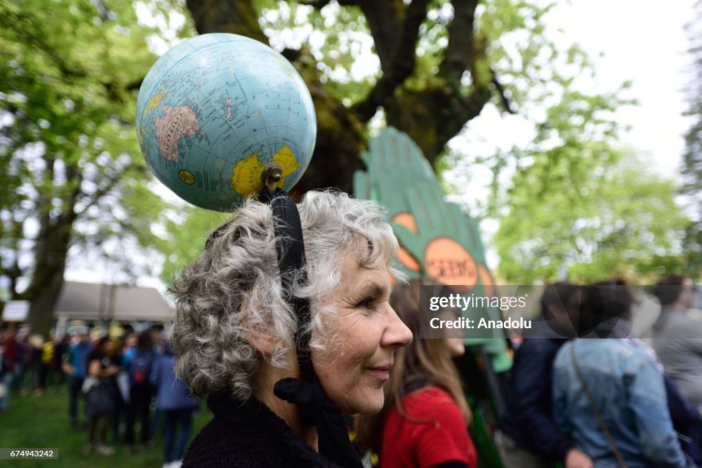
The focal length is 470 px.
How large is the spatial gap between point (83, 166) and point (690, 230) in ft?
40.7

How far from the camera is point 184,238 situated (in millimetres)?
15836

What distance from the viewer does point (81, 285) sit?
1428 inches

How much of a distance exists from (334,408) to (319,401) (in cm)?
14

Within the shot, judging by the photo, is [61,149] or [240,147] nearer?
[240,147]

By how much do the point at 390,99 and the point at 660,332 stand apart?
4359mm

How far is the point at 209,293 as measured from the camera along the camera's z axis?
1221 mm

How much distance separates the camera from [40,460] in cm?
601

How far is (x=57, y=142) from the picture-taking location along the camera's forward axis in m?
4.30

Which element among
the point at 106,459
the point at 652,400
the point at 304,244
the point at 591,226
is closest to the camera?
the point at 304,244

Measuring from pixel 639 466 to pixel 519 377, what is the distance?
0.82 metres

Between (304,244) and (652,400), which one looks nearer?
(304,244)

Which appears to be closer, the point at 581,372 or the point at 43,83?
the point at 581,372

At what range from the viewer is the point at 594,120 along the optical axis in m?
8.65

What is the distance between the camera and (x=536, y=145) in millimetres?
9094

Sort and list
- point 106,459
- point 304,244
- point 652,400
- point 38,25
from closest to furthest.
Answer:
point 304,244 < point 652,400 < point 38,25 < point 106,459

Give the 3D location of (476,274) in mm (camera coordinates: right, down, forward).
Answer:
(1141, 369, 4285)

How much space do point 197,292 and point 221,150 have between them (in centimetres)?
39

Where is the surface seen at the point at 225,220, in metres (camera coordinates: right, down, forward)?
(-0.35, -0.04, 1.31)

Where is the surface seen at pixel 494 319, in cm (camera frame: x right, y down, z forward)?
(126, 75, 412)

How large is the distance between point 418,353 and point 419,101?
5.15 m

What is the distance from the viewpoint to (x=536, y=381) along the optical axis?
298cm

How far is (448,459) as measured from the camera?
1817mm
